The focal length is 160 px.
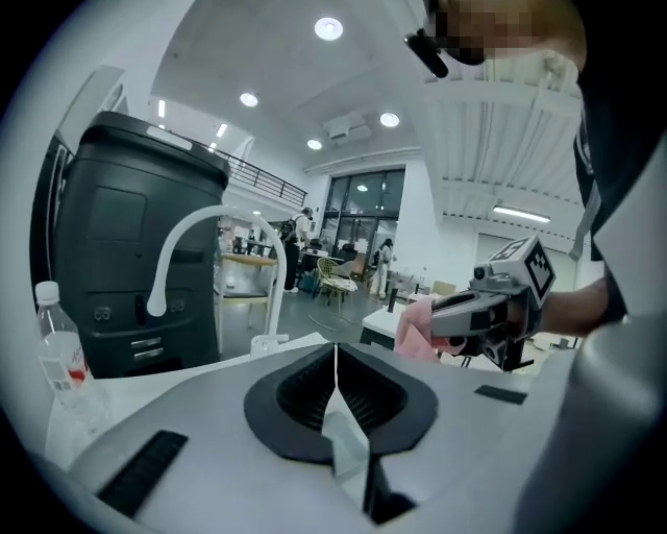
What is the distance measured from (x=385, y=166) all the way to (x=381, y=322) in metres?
6.209

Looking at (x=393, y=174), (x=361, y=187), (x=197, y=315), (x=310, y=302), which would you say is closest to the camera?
(x=197, y=315)

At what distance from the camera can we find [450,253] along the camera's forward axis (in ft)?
13.010

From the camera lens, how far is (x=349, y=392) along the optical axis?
0.085 metres

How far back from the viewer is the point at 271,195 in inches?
225.46

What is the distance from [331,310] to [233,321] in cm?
142.2

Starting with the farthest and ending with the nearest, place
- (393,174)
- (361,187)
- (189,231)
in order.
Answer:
(361,187)
(393,174)
(189,231)

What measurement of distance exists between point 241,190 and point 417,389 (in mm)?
6597

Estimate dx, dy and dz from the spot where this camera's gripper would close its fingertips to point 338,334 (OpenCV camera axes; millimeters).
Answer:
(37, 733, 1624)

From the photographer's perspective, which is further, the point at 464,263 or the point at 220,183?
the point at 464,263

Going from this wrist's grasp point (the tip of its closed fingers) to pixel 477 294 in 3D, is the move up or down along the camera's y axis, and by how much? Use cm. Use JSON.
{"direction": "up", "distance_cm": 2.0}

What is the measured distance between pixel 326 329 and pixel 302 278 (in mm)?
1518

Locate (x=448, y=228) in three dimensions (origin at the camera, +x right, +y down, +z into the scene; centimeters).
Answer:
(338.9, -111.4, 400.2)

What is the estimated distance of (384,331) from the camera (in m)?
0.801

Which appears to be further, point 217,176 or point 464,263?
point 464,263

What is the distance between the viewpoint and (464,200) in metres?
2.822

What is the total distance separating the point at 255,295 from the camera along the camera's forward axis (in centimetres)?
110.8

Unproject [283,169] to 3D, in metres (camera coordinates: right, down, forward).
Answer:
(-2.041, -3.940, 5.630)

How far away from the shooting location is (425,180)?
168.86 inches

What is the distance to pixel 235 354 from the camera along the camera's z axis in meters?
1.025

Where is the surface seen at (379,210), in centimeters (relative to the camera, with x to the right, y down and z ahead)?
(178.5, -221.1, 584.1)

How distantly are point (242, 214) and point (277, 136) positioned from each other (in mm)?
6874

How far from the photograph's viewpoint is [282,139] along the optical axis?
488.1 centimetres

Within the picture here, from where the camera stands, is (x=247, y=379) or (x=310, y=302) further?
(x=310, y=302)

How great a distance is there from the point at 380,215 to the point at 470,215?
10.293 ft

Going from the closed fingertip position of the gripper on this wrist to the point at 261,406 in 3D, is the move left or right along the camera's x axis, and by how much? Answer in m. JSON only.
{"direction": "left", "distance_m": 0.035}

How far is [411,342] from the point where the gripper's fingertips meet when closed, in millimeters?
71
